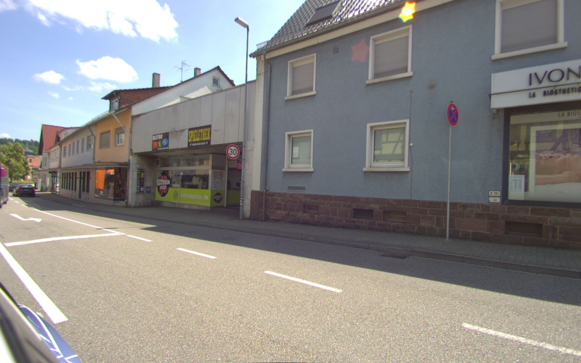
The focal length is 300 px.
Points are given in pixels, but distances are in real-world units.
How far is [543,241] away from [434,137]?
3374 mm

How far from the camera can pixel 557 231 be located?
21.8 ft

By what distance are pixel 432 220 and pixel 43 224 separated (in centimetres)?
1353

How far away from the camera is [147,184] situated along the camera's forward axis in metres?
21.1

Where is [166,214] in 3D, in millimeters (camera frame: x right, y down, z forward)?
(-6136, 1729, 15542)

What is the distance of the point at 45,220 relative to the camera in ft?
42.8

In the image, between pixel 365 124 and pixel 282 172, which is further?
pixel 282 172

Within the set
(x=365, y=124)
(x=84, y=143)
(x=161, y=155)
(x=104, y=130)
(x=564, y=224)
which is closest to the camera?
(x=564, y=224)

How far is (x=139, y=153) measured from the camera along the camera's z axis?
20.0 m

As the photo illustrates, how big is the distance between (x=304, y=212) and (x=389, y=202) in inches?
126

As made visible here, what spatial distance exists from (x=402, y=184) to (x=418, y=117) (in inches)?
74.7

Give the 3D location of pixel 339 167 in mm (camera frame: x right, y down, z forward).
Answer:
(1789, -439, 10103)

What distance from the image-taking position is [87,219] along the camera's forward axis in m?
13.8

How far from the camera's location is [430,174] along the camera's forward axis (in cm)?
834

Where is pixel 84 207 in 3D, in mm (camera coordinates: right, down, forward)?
(-14647, 1946, 21993)

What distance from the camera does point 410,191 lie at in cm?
867

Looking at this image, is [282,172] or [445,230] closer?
[445,230]

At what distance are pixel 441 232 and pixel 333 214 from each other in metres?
3.31

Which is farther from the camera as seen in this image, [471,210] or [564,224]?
[471,210]

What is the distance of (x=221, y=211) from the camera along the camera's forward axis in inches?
636

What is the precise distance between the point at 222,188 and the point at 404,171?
11.4 metres

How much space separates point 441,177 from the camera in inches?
321

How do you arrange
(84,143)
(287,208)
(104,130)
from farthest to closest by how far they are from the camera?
1. (84,143)
2. (104,130)
3. (287,208)
